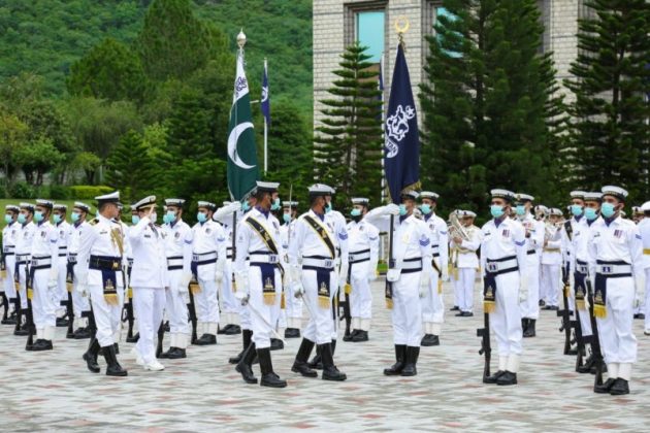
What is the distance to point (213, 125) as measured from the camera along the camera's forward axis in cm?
7450

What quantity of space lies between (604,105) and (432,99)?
5.76 metres

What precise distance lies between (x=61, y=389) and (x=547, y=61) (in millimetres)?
28092

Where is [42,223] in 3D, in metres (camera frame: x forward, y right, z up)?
(18.30, -4.03, -0.10)

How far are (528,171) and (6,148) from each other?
47.6 metres

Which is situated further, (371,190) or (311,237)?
(371,190)

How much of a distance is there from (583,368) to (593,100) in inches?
963

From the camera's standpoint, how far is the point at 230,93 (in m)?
77.7

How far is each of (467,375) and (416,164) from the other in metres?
2.56

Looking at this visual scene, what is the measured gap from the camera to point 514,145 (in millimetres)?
37469

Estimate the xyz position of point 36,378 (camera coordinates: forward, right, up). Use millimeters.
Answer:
(14000, -3148, -1774)

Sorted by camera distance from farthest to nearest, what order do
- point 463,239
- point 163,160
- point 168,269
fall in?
point 163,160 > point 463,239 > point 168,269

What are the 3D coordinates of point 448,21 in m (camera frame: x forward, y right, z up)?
(37.59, 3.61, 5.73)

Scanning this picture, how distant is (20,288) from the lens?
1967 centimetres

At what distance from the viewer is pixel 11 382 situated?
1373 cm

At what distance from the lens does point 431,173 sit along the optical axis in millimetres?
37938

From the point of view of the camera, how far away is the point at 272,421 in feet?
36.1

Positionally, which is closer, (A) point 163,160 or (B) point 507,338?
(B) point 507,338

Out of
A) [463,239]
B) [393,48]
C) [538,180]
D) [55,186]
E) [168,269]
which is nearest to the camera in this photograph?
[168,269]

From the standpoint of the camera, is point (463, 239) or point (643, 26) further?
point (643, 26)

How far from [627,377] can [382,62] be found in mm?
29642

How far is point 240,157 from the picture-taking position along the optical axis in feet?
53.4

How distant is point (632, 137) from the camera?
37.3 metres
